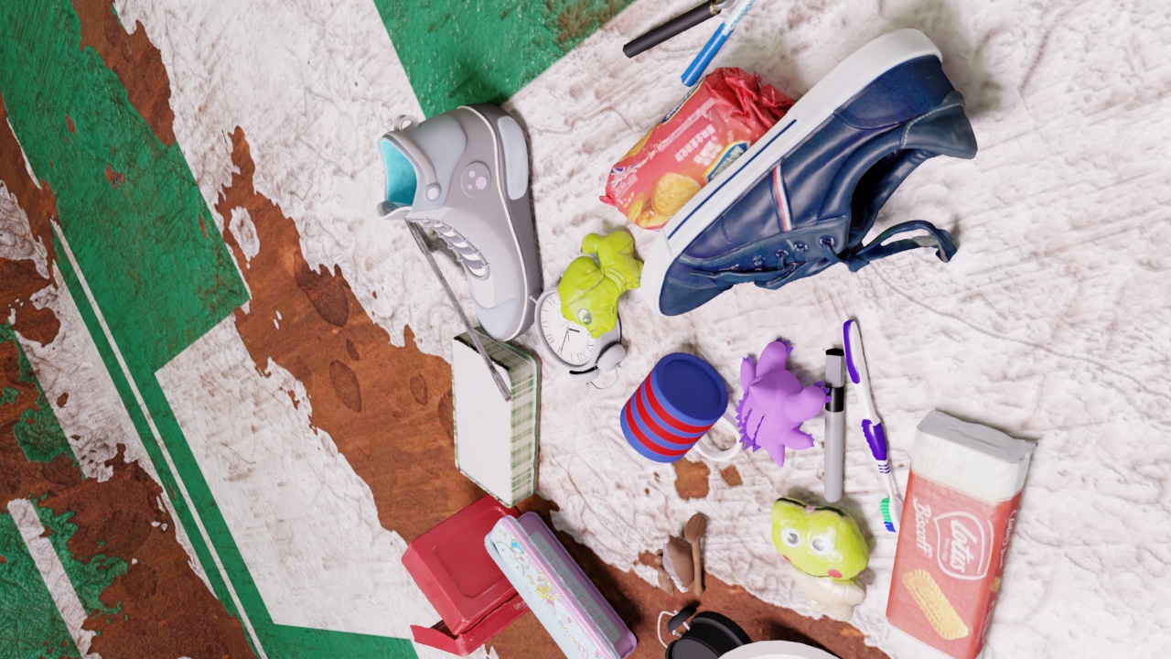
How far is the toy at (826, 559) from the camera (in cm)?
74.2
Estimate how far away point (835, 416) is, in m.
0.691
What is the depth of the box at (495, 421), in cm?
100.9
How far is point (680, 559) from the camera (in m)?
0.852
